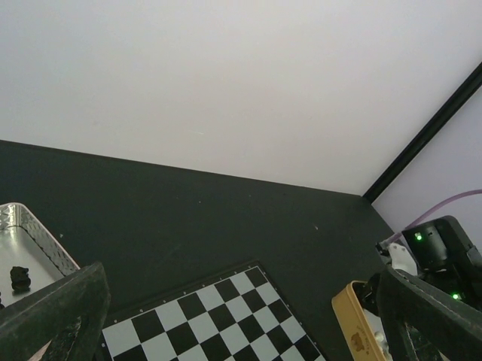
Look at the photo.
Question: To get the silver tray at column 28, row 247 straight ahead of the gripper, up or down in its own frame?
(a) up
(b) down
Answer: b

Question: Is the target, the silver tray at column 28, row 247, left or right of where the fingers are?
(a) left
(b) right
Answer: a

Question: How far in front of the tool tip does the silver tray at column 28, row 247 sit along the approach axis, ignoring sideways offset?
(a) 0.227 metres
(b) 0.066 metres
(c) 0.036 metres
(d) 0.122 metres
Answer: a

